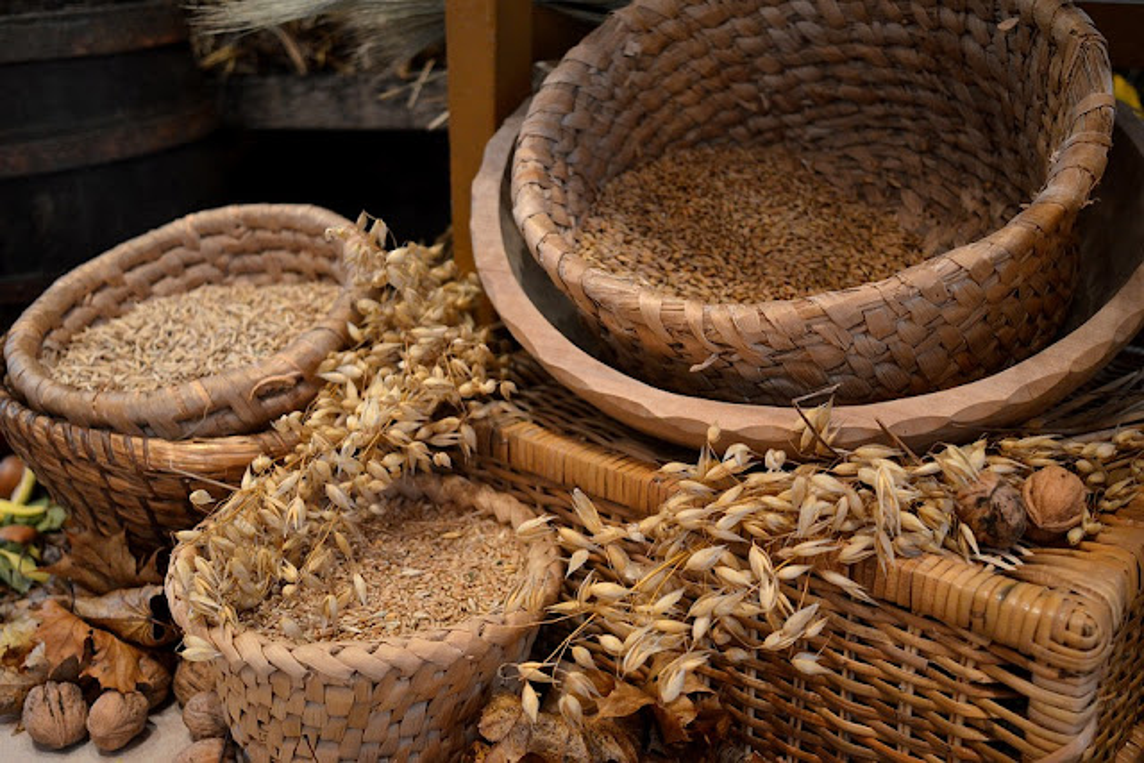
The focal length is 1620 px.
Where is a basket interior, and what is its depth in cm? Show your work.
Location: (193, 268)
Endpoints: (61, 301), (336, 243)
Size in the image = sqrt((336 - 61)^2 + (301 - 243)^2) = 281 px
Physical size ≈ 19.7 cm
Distance = focal length * physical size / size in the image = 1620 * 19.7 / 281 = 113.6 cm
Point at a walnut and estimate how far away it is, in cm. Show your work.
Location: (1053, 503)
Endpoints: (1046, 542), (1060, 467)
Size in the image = sqrt((1060 - 1046)^2 + (542 - 467)^2) = 76 px
Physical size ≈ 3.8 cm
Distance = focal length * physical size / size in the image = 1620 * 3.8 / 76 = 81.0 cm
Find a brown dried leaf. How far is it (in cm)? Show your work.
Location: (104, 563)
Endpoints: (47, 567), (161, 576)
Size in the image = sqrt((161 - 47)^2 + (576 - 567)^2) = 114 px
Physical size ≈ 7.2 cm
Distance = focal length * physical size / size in the image = 1620 * 7.2 / 114 = 102.3 cm
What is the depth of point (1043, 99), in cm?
91.8
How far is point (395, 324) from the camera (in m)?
1.002
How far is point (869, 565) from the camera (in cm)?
80.9
